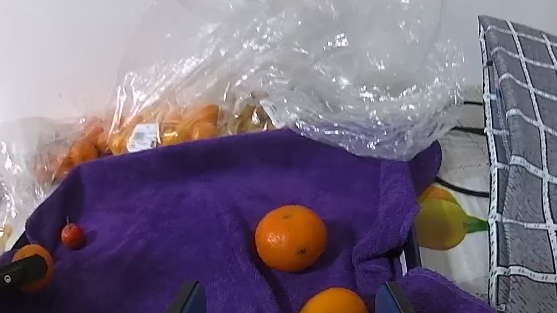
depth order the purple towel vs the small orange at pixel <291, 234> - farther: the purple towel
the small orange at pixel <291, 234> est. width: 4.1cm
